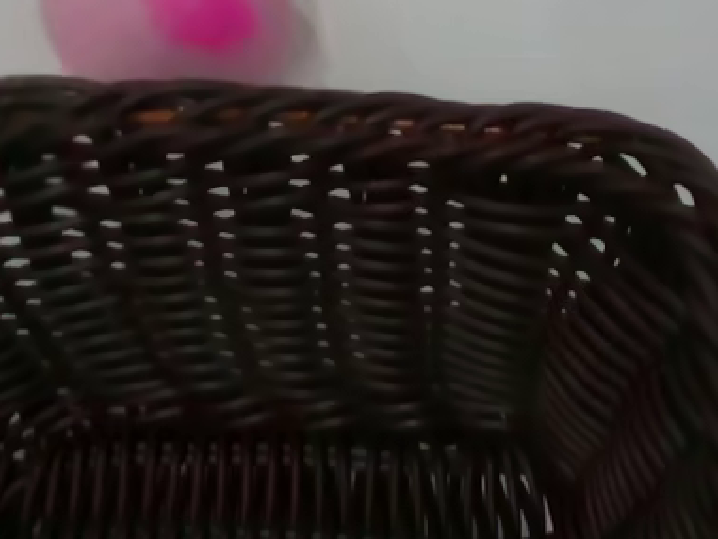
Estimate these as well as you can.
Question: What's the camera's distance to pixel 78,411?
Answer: Pixel 78,411 sits about 13.6 inches away.

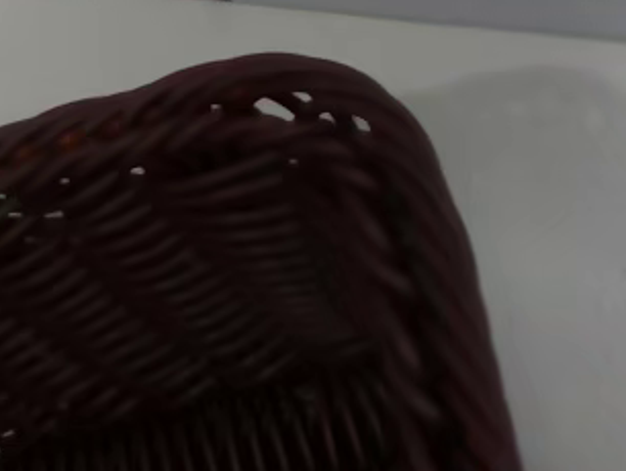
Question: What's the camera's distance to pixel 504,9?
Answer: Pixel 504,9 sits about 12.4 inches away.

